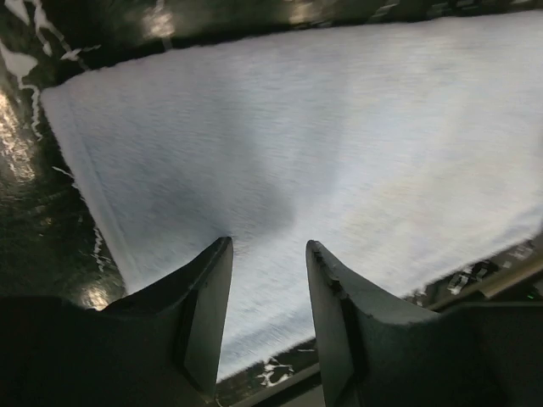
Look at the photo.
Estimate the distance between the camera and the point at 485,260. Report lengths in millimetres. about 344 millimetres
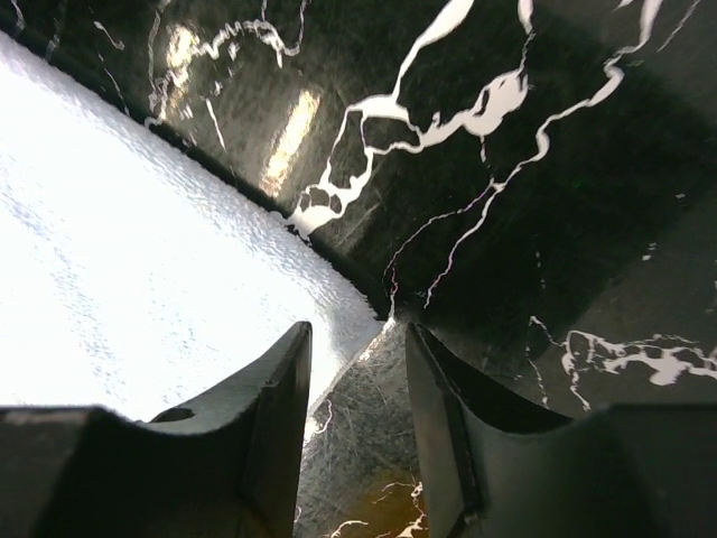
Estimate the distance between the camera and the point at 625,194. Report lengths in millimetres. about 126 millimetres
